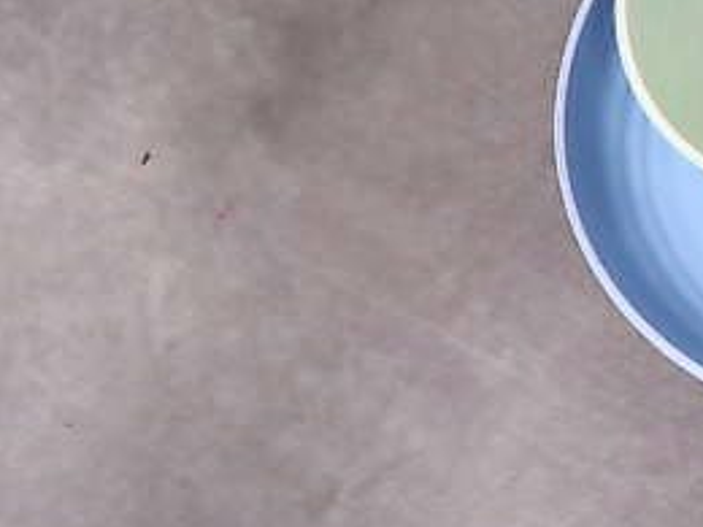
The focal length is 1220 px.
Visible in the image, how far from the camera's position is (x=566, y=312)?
35.7 centimetres

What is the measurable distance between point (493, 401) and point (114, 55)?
0.211 metres

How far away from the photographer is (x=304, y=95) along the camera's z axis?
0.428 metres

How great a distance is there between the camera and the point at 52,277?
0.447 m

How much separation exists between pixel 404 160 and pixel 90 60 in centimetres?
14.4

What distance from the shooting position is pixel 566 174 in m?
0.342

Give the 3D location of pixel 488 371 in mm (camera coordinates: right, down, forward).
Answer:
(41, 32, 360)

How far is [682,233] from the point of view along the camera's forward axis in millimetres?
346

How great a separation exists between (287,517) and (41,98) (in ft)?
0.663

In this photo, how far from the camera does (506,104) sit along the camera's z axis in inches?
15.44

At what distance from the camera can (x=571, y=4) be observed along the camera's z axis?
39.6 cm

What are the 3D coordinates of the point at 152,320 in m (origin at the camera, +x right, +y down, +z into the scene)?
(-0.066, 0.019, 0.421)

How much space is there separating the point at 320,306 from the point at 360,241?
0.025m

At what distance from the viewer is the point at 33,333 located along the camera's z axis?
441 mm

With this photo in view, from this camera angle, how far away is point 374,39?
42.4 cm

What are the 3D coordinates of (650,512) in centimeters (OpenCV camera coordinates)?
(8.1, 6.8, 32.3)

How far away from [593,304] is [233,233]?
13.0cm
